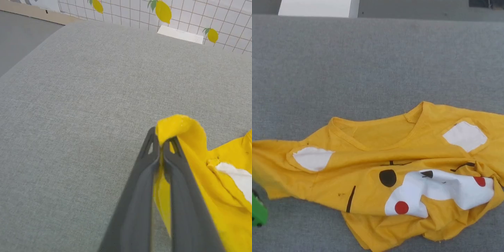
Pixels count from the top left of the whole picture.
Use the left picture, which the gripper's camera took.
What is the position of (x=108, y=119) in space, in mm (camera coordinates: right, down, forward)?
(-23, -10, 234)

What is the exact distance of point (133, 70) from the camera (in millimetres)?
286

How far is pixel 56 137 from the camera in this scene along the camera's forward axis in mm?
225

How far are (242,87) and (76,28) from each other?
0.36 metres

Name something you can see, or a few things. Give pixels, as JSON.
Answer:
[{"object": "yellow cloth", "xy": [177, 127]}]

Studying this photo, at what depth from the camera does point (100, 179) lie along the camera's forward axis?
19.5 cm

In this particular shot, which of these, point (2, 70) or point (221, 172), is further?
point (2, 70)

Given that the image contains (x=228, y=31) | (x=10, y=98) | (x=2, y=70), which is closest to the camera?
(x=10, y=98)

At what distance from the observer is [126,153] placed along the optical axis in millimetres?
207

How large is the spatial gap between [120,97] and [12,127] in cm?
14.3

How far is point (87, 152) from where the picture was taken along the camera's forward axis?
211mm

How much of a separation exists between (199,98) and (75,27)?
0.32m

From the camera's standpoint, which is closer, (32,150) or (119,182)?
(119,182)

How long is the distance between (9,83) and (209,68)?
33.2 cm

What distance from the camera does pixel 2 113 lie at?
25.5cm

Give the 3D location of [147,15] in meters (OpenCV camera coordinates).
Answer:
(0.100, -0.530, 0.792)

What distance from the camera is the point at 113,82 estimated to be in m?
0.27

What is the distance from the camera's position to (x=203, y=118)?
0.742 ft
